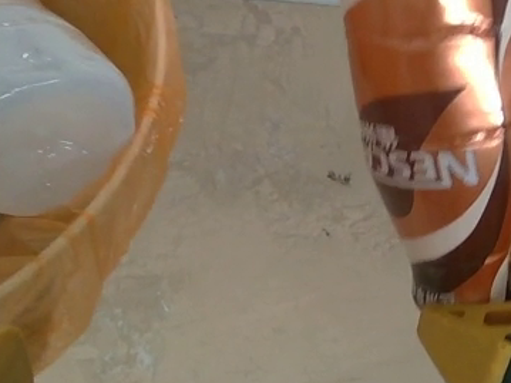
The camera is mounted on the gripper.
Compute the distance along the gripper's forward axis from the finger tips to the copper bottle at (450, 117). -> The copper bottle at (450, 117) is 8.8 cm ahead.
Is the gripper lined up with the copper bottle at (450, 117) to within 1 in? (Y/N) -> N
